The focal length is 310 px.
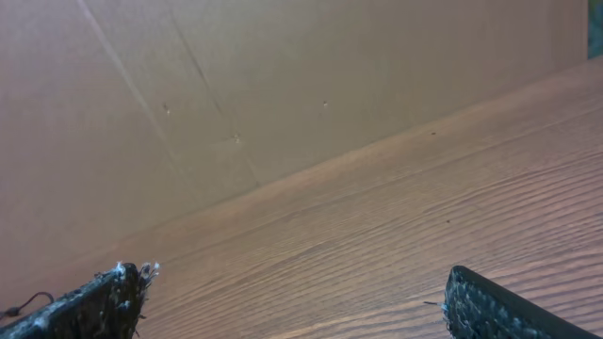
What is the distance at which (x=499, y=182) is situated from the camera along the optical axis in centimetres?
37.0

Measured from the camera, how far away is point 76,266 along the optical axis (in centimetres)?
69.9

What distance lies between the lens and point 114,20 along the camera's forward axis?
1.785ft

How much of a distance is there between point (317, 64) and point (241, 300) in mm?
416

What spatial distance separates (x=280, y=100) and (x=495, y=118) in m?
0.377

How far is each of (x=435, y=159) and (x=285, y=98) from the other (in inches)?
11.48

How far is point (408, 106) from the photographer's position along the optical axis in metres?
0.590

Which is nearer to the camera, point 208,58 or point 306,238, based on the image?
point 306,238

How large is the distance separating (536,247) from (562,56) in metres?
0.464

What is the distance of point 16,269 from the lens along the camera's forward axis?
771mm

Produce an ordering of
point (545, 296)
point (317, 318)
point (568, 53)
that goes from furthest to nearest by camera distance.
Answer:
point (568, 53), point (317, 318), point (545, 296)

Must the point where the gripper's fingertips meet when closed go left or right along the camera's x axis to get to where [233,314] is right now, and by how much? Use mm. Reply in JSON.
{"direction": "left", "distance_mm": 78}

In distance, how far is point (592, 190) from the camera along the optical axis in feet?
0.999

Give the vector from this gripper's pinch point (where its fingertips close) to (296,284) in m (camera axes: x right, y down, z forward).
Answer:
(-0.003, 0.104, 0.268)

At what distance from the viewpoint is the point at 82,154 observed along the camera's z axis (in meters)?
0.645

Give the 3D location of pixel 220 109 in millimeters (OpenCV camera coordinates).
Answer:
(-156, -116, 603)

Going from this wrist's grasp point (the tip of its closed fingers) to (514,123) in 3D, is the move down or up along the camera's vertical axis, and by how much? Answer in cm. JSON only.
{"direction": "up", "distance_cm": 10.3}

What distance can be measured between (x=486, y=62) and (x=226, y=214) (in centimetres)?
56.9

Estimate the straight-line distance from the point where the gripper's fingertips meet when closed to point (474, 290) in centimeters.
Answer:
4.9

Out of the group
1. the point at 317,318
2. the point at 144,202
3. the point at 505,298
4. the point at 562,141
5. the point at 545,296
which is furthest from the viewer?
the point at 144,202

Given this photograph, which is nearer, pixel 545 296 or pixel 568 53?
pixel 545 296

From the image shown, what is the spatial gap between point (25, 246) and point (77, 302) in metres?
0.930

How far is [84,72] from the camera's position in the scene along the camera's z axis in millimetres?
580

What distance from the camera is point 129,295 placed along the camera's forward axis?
86 mm

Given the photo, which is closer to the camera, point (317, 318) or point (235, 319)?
point (317, 318)

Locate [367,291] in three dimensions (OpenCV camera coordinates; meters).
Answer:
(0.070, 0.126, 0.311)

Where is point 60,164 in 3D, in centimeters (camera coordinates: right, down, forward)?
(-51.5, -0.8, 65.5)
